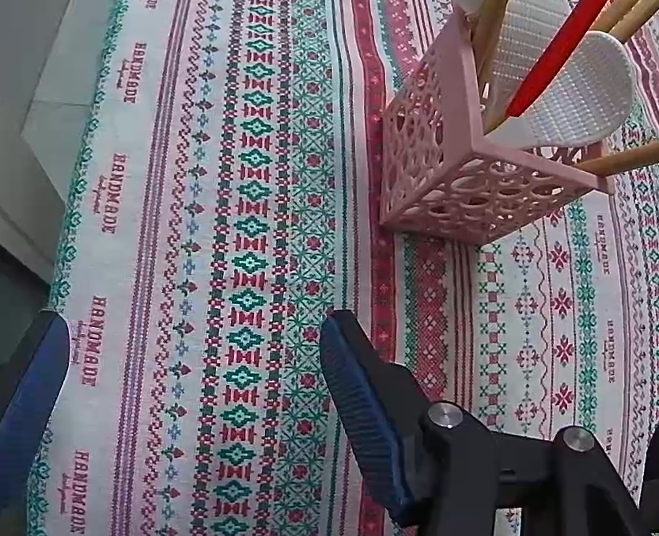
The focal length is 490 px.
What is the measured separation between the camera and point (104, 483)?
18.6 centimetres

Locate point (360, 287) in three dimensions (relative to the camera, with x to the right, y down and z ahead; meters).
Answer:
(0.016, 0.010, 0.245)

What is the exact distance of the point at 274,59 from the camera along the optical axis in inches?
10.16

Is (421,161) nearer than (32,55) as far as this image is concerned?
Yes

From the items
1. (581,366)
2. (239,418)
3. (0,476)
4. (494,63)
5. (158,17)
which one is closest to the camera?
(0,476)

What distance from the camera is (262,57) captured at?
0.842 feet

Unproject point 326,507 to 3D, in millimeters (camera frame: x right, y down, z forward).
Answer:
(5, 116, 217)

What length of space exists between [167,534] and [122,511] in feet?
0.075

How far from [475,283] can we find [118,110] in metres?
0.216

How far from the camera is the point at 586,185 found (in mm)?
176

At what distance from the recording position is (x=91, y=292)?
20.3cm

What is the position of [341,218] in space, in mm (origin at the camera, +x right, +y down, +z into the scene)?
(6, -25, 250)

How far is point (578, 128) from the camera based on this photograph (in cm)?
19.0

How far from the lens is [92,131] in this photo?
0.220 metres

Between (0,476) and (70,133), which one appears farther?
(70,133)

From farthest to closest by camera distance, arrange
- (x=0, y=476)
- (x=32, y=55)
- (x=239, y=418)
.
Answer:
(x=32, y=55) > (x=239, y=418) > (x=0, y=476)

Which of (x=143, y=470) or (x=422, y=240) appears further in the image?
(x=422, y=240)

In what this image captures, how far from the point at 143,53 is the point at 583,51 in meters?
0.231

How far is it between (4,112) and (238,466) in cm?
23.2

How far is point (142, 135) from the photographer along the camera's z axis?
0.744 feet

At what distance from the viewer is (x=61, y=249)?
20.8cm

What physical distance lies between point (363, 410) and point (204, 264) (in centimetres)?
15.0

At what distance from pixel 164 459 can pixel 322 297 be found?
106mm
